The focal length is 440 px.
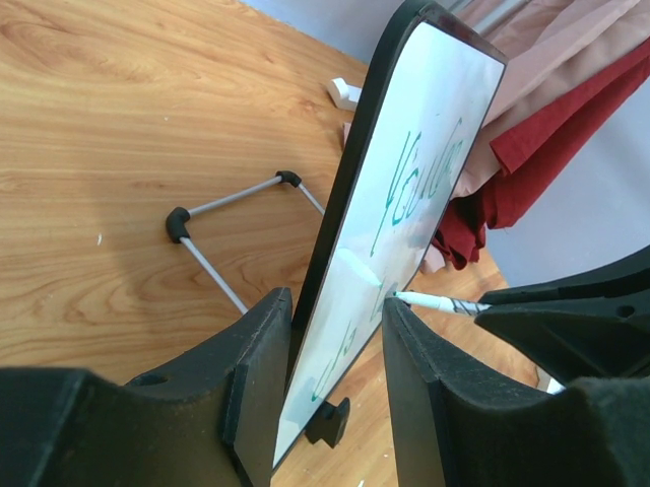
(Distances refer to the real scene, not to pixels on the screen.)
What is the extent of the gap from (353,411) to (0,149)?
26.2 cm

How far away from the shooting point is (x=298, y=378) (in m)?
0.16

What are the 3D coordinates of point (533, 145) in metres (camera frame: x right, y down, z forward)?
(0.214, -0.100, 0.441)

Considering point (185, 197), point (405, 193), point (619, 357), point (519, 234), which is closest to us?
point (405, 193)

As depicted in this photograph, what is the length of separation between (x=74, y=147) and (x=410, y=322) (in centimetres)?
22.8

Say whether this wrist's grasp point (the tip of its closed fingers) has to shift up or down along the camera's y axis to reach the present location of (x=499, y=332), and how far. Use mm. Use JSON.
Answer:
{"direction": "down", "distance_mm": 35}

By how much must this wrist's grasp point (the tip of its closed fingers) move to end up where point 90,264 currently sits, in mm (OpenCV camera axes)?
(-122, -10, 74)

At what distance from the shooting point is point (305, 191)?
40.9 cm

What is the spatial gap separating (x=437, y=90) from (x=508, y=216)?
1.238ft

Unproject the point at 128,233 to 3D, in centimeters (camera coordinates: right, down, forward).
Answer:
(-11.1, -0.5, 25.0)

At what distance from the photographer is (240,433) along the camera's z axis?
0.244ft

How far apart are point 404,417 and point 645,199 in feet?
2.64

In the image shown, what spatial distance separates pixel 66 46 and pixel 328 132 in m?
0.29

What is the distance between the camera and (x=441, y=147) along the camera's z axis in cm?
21.8

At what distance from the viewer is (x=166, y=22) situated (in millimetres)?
385

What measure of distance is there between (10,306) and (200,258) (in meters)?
0.11

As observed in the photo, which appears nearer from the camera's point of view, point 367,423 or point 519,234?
point 367,423

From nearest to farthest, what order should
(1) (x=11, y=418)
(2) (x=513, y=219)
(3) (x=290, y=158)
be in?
(1) (x=11, y=418) < (3) (x=290, y=158) < (2) (x=513, y=219)

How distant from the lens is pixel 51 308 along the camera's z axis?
0.20m

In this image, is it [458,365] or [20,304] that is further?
[20,304]

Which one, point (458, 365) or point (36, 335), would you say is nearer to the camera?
point (458, 365)

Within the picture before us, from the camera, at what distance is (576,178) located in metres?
0.75

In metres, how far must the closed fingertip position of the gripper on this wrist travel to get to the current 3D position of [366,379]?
0.21

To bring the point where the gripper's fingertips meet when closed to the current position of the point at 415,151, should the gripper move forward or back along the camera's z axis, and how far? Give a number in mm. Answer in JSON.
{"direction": "forward", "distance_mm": 24}

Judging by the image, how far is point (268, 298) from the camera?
0.13 meters

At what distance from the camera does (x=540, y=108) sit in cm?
42.9

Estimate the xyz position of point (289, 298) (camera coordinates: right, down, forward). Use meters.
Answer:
(-0.011, 0.018, 0.139)
